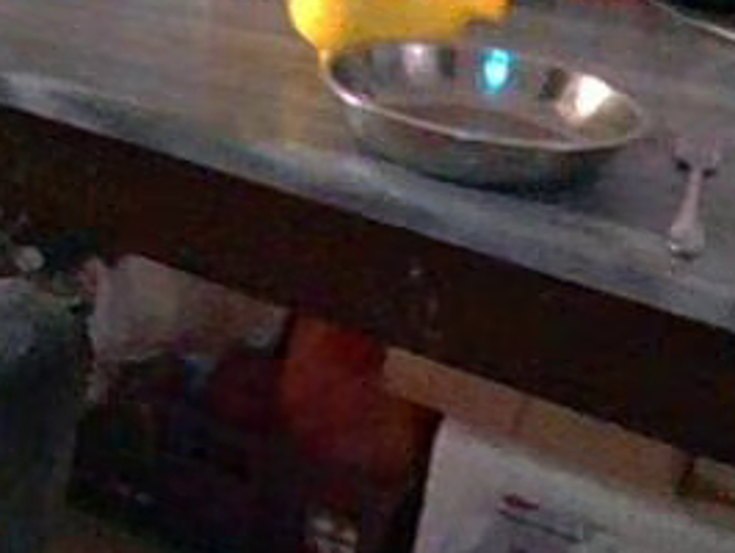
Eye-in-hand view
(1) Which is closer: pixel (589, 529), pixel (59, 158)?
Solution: Pixel (59, 158).
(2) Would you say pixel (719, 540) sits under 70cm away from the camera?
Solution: Nope.
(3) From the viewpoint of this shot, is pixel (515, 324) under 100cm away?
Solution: Yep.
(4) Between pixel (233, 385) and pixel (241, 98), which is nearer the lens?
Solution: Pixel (241, 98).
